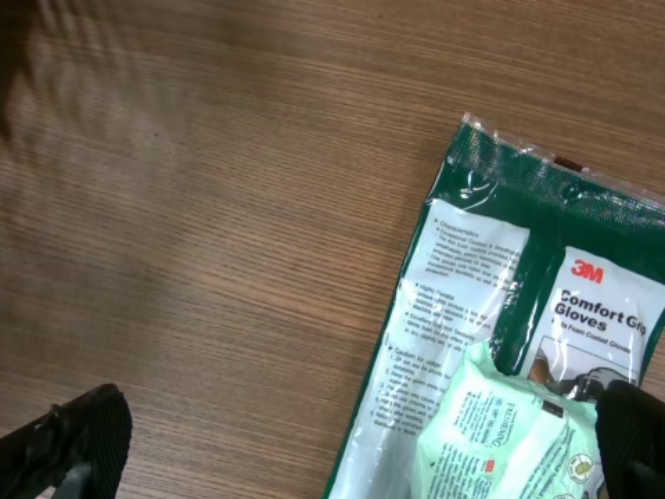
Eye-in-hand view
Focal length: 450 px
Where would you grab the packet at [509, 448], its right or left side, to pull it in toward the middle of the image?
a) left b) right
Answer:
a) left
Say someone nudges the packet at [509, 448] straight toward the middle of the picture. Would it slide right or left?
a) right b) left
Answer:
b) left
